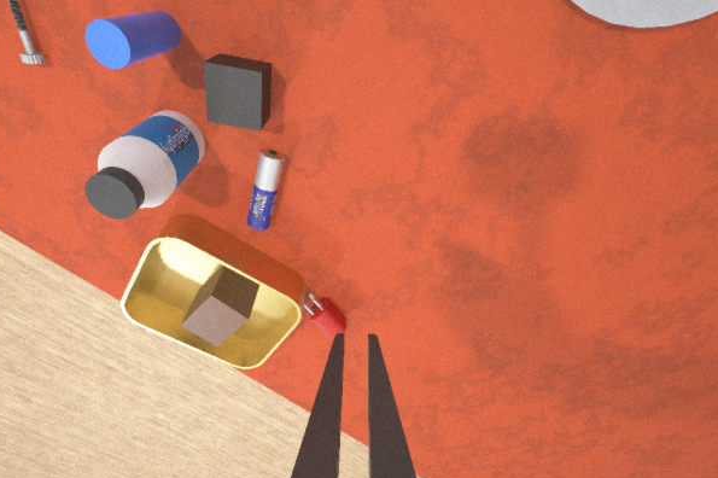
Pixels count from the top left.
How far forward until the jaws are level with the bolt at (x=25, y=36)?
234 mm.
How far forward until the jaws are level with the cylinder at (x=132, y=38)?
171 mm.
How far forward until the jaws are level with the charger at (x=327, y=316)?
215 mm.
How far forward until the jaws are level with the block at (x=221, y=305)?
183 mm.
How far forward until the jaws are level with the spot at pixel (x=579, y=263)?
247 mm.
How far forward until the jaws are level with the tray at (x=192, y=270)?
240 mm.
